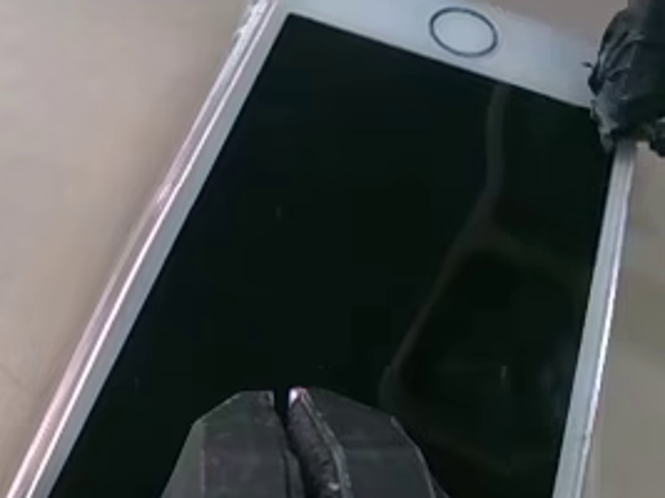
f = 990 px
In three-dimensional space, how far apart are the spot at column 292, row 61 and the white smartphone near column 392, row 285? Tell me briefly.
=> Somewhere around 3.8 cm.
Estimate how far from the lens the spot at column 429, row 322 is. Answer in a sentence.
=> Its depth is about 12.4 cm.
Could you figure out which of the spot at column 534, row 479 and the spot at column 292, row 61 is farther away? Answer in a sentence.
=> That would be the spot at column 292, row 61.
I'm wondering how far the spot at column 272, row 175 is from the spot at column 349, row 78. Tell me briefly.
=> Looks like 2.2 cm.
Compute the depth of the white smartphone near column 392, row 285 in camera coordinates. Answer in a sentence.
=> It's 12.7 cm away.
